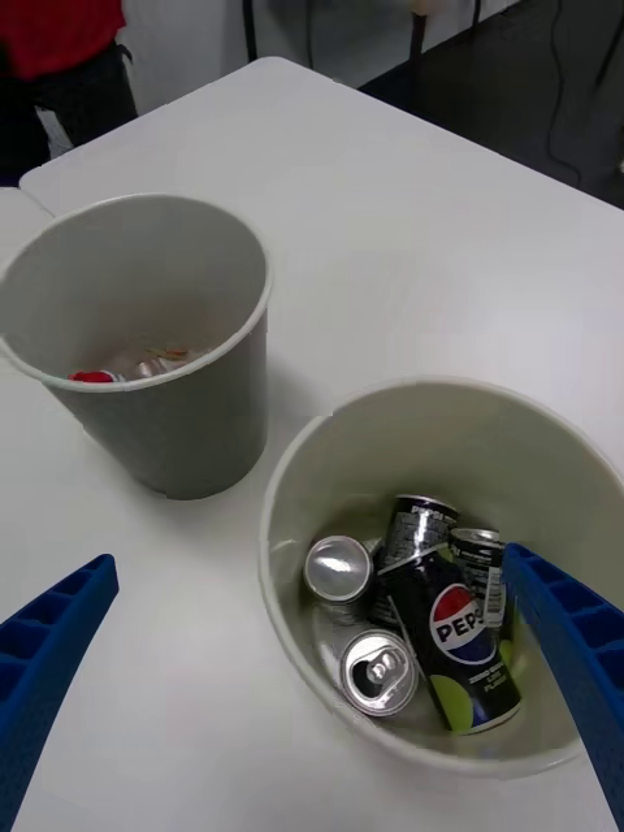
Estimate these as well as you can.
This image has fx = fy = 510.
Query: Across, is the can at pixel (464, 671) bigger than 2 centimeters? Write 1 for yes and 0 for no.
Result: 1
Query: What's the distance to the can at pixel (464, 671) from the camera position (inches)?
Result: I'd say 12.1 inches.
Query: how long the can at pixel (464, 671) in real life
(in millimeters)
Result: About 148 millimeters.
